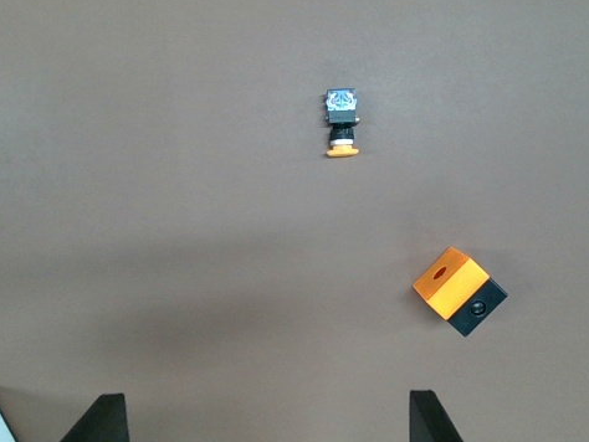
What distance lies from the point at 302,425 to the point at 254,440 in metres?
0.071

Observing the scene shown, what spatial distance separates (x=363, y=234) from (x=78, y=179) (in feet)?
1.212

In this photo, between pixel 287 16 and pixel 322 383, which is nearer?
pixel 287 16

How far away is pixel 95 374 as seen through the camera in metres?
0.649

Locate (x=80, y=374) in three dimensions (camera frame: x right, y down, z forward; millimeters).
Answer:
(-291, 208, 650)

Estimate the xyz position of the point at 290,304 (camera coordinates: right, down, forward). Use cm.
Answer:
(-0.6, 11.0, 63.2)

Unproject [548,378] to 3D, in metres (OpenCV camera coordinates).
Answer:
(0.344, 0.213, 0.641)

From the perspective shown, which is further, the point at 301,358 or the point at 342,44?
the point at 301,358

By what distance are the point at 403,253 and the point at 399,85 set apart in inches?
8.36

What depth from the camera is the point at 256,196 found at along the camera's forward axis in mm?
613

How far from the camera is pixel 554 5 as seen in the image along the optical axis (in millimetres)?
574

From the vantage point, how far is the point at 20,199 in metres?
0.618

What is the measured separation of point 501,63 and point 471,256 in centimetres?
24.2

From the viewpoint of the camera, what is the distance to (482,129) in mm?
596

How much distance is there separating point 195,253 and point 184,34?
273 millimetres

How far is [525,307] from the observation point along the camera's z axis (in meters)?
0.628

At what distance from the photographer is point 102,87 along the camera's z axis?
59.7 cm

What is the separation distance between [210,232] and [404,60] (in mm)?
323

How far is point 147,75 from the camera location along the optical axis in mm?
594

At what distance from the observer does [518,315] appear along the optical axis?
2.065 ft
